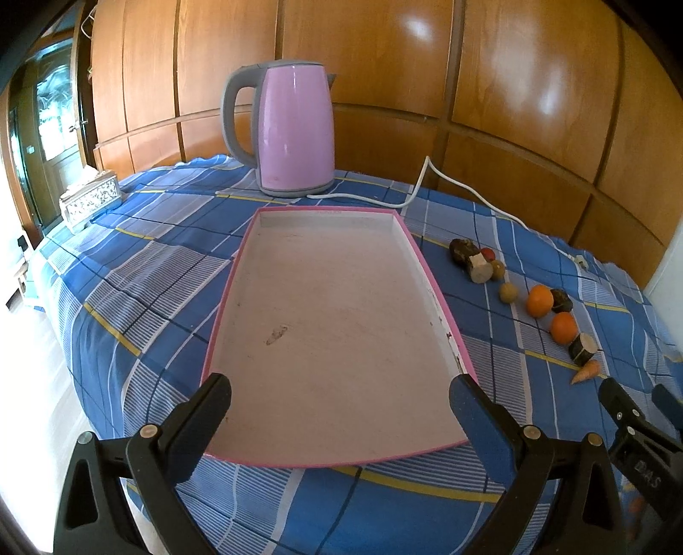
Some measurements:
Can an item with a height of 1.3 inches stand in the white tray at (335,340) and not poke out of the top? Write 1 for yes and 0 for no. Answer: 0
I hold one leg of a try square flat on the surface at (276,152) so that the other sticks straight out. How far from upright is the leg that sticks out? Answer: about 87 degrees
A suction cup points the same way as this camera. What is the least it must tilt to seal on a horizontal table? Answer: about 50 degrees
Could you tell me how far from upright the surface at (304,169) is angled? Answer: about 7 degrees
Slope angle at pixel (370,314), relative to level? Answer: about 1 degree
